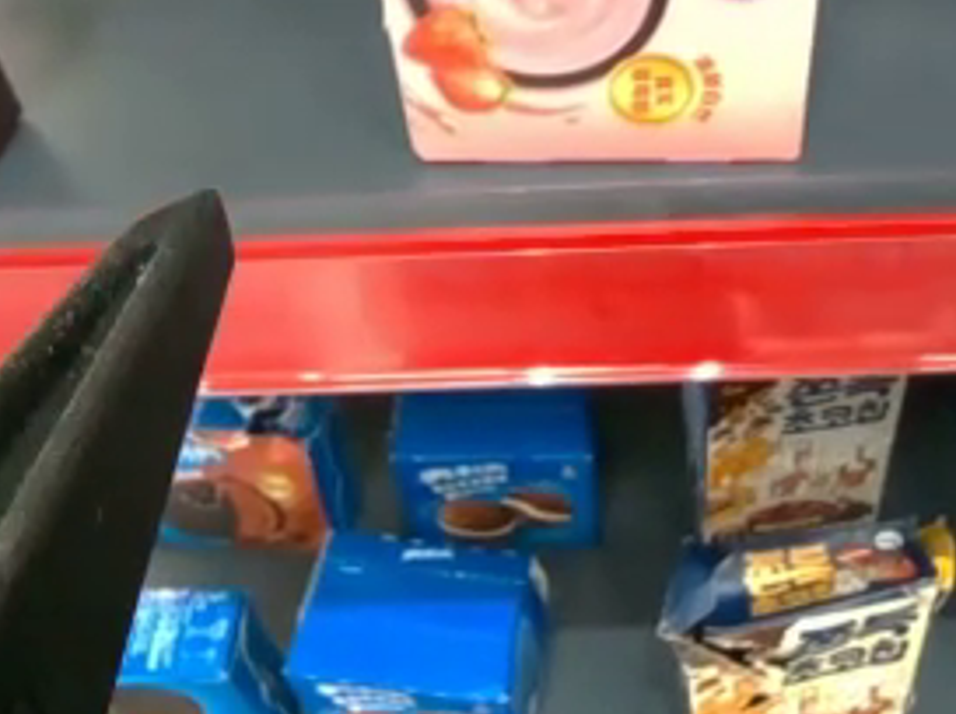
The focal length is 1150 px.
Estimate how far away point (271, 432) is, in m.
0.604
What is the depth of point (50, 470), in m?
0.087
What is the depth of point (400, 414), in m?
0.619
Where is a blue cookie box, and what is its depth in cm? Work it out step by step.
Position in the image: (481, 442)
Opposite edges: (394, 473), (593, 466)
Size in pixels = √((593 − 394)² + (473 − 466)²) = 199 px
True size ≈ 10.6 cm
Depth = focal length × true size / size in pixels = 1150 × 10.6 / 199 = 61.3 cm
